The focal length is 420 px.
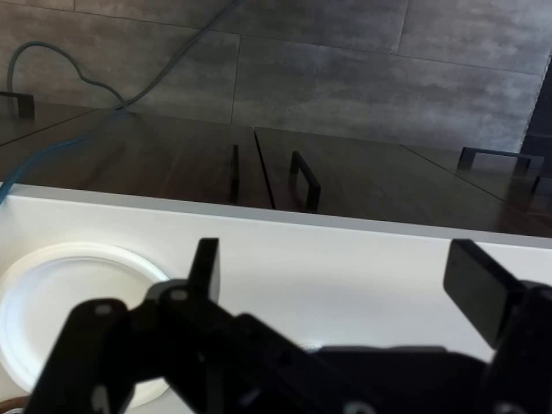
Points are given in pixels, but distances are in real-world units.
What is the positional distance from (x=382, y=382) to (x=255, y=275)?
1.312 feet

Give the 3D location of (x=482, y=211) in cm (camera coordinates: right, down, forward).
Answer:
(32.4, 0.7, 68.3)

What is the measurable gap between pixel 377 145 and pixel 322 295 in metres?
0.82

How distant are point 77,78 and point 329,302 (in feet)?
3.54

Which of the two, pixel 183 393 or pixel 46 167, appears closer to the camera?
pixel 183 393

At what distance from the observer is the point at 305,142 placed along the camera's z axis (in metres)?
1.10

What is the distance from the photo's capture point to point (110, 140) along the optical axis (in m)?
0.81

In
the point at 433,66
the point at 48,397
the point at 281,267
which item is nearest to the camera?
the point at 48,397

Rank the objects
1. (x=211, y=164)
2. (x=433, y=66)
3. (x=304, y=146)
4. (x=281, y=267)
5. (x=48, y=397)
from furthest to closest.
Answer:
(x=433, y=66) → (x=304, y=146) → (x=211, y=164) → (x=281, y=267) → (x=48, y=397)

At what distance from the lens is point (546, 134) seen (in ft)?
4.59

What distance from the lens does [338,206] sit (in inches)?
23.06

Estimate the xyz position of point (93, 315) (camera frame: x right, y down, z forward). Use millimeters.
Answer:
(-45, 27, 101)

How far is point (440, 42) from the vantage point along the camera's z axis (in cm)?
127.4

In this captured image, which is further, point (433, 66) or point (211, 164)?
point (433, 66)

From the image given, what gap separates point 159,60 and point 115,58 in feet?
0.41

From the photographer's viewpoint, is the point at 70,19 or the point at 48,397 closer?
the point at 48,397

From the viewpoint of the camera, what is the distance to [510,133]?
55.09 inches

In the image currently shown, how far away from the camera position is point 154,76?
1230mm

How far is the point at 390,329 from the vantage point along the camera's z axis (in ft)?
1.72

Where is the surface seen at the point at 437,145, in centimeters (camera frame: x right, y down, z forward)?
(51.7, -19.7, 139.1)

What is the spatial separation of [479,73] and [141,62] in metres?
1.01

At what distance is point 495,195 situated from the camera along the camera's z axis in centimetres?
80.1
